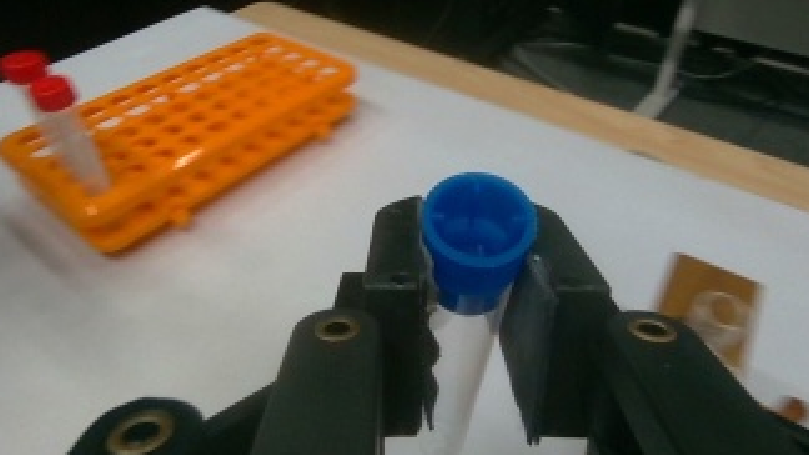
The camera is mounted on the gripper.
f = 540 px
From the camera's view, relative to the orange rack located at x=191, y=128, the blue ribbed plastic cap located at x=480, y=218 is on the right.
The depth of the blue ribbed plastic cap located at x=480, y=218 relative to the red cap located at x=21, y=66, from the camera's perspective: closer.
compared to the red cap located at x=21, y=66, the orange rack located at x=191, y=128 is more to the right in this shot.
